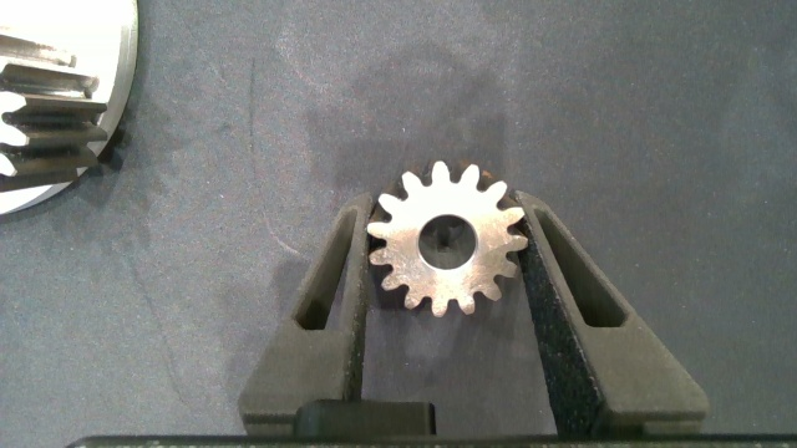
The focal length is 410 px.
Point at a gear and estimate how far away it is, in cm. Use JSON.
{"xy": [446, 235], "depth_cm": 12.5}
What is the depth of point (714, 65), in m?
0.115
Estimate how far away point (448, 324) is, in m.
0.137
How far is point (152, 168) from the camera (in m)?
0.129
